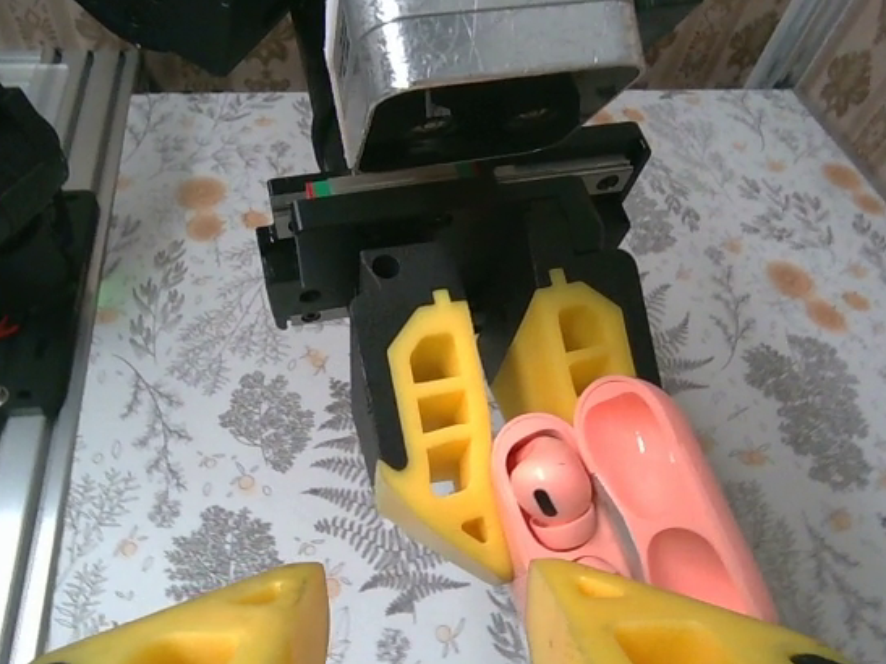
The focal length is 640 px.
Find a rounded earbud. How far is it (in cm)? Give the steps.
Position in the image: (551, 483)
Edges: (528, 442), (583, 543)
Size in pixels = sqrt((583 - 528)^2 + (543 - 442)^2) = 115 px
Actual size ≈ 2.2 cm
Distance = focal length * actual size / size in pixels = 640 * 2.2 / 115 = 12.2 cm
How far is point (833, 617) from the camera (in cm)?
36.6
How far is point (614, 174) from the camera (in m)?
0.17
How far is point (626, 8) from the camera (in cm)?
10.6
